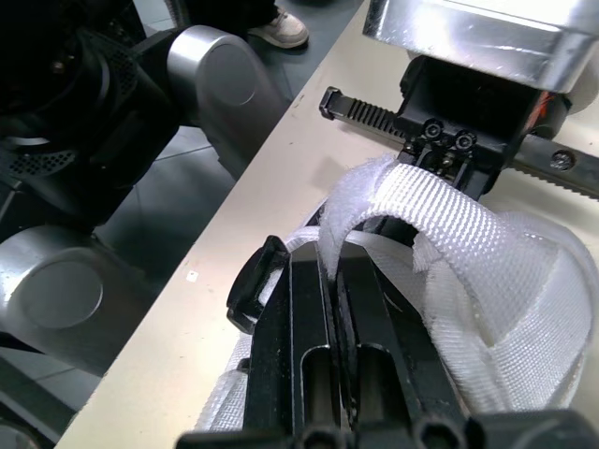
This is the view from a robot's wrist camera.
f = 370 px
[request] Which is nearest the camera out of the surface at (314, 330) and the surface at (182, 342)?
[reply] The surface at (314, 330).
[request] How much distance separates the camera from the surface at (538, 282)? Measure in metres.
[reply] About 0.074 metres.
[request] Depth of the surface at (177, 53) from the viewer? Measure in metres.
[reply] About 0.319 metres.
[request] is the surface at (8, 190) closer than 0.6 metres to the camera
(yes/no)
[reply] Yes.
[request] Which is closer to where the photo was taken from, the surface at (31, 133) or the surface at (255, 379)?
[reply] The surface at (255, 379).
